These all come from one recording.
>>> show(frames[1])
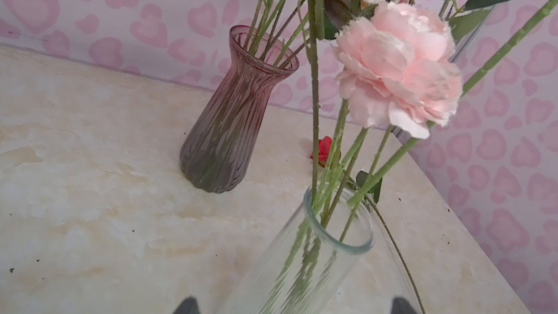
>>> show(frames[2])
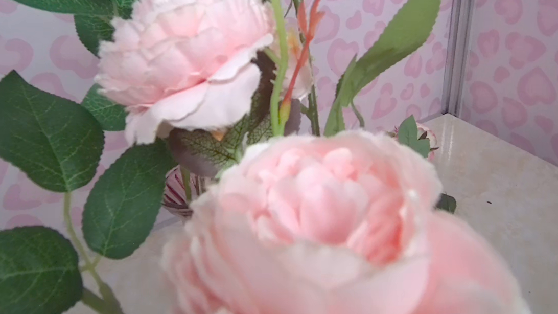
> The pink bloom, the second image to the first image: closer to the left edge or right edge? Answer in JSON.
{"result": "right edge"}
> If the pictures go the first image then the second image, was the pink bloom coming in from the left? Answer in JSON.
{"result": "no"}
